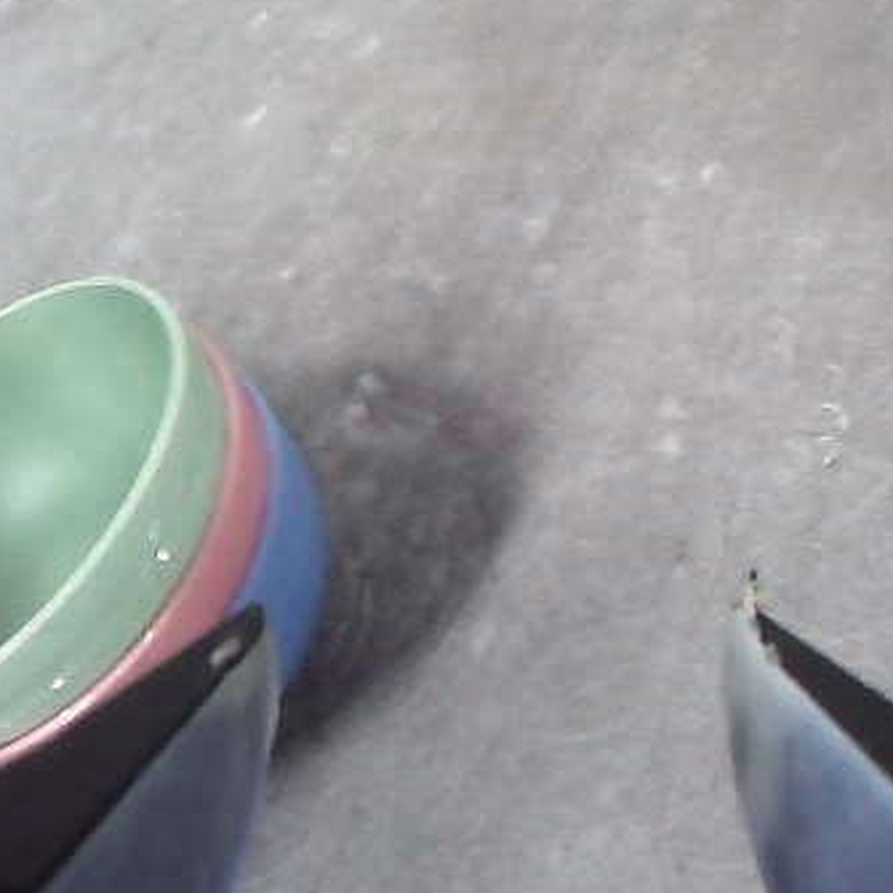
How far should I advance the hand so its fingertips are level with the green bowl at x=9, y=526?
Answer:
Roughly 244 mm ahead of the tips.
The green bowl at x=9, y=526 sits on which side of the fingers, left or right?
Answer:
Confirmed: left.
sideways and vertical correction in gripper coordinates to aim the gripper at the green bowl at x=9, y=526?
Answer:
Go 163 mm left and 111 mm down.
